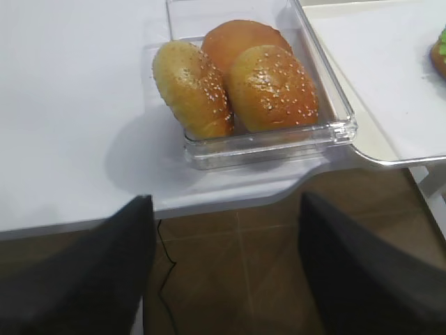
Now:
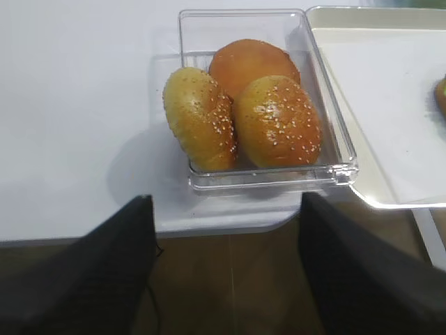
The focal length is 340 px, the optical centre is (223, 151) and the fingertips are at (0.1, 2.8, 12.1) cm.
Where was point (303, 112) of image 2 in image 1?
[296, 77]
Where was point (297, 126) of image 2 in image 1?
[291, 90]
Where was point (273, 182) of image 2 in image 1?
[271, 146]
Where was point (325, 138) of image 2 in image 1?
[322, 105]
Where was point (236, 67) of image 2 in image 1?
[227, 46]
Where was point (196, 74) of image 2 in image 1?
[184, 44]
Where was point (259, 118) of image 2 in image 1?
[252, 84]
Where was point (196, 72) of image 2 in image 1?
[185, 44]
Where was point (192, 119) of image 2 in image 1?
[183, 85]
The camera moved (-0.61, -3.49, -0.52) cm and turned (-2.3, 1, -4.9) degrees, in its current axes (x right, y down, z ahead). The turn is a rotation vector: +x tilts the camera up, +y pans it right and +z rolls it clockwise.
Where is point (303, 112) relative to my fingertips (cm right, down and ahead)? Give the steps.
In image 1: (296, 77)
Lens distortion: small
With the camera's turn undone = (296, 77) rotated by (2.3, -1, 4.9) degrees = (297, 69)
Parallax in y = 69 - 112 = -43 px
Pixels from centre = 69 - 151 = -82 px
Depth = (focal length × move down - pixels from centre × move ahead) / parallax = (340 × (-3.49) - (-82) × (-0.52)) / (-43) = (-1186.6 - 42.64) / (-43) = -1229.24 / (-43) = 28.6 cm
Right of the camera = (x - centre x) × depth / focal length = (303 - 223) × 28.6 / 340 = 6.7 cm
Down from the camera = (y - centre y) × depth / focal length = (112 - 151) × 28.6 / 340 = -3.3 cm
Offset = (right, down, depth) - fingertips = (6.7, -3.3, 28.6) - (0.1, 2.8, 12.1) = (6.6, -6.1, 16.5) cm
Is that point where the fingertips would close? no
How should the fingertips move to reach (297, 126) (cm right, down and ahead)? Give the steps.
In image 1: (291, 90)
Lens distortion: small
With the camera's turn undone = (291, 90) rotated by (2.3, -1, 4.9) degrees = (291, 82)
Parallax in y = 82 - 126 = -44 px
Pixels from centre = 82 - 151 = -69 px
Depth = (focal length × move down - pixels from centre × move ahead) / parallax = (340 × (-3.49) - (-69) × (-0.52)) / (-44) = (-1186.6 - 35.88) / (-44) = -1222.48 / (-44) = 27.8 cm
Right of the camera = (x - centre x) × depth / focal length = (297 - 223) × 27.8 / 340 = 6.1 cm
Down from the camera = (y - centre y) × depth / focal length = (126 - 151) × 27.8 / 340 = -2.0 cm
Offset = (right, down, depth) - fingertips = (6.1, -2.0, 27.8) - (0.1, 2.8, 12.1) = (6.0, -4.8, 15.7) cm
Is that point where the fingertips would close? no
